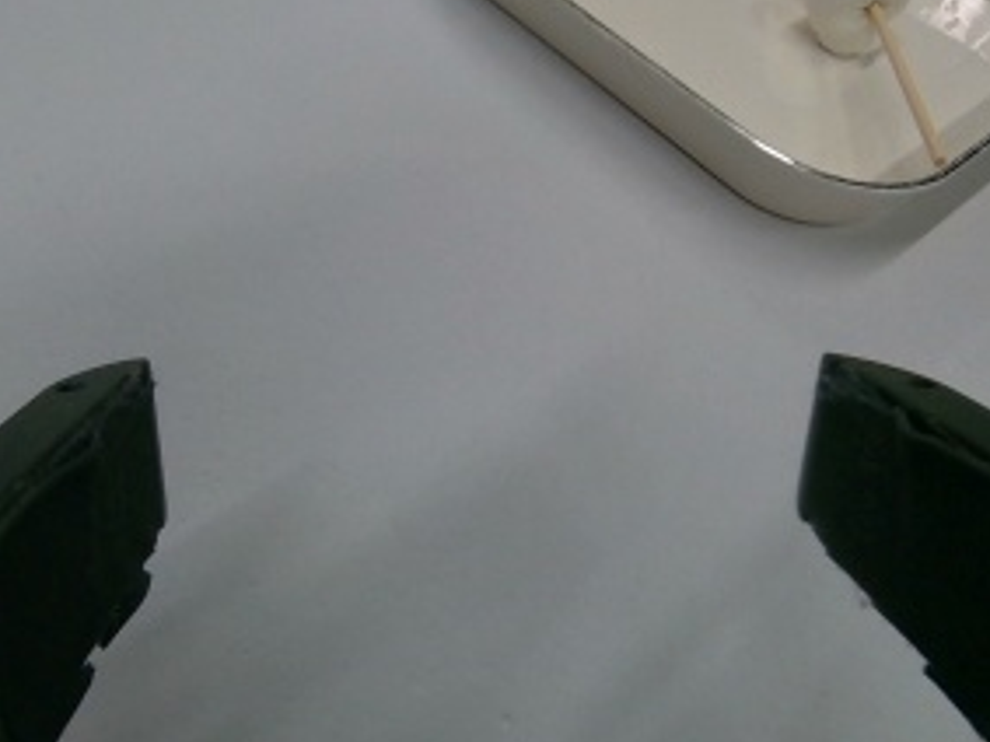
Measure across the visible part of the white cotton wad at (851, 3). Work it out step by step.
True size ≈ 2.8 cm
Edges: (809, 3), (907, 3)
Size in the image = 907 - 809 = 98 px
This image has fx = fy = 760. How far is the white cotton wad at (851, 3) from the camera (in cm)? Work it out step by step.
Distance = focal length * true size / size in the image = 760 * 2.8 / 98 = 21.7 cm
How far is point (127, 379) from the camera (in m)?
0.084
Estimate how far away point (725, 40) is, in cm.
20.7
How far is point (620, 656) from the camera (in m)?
0.117
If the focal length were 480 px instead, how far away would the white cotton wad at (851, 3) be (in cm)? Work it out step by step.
Distance = focal length * true size / size in the image = 480 * 2.8 / 98 = 13.7 cm
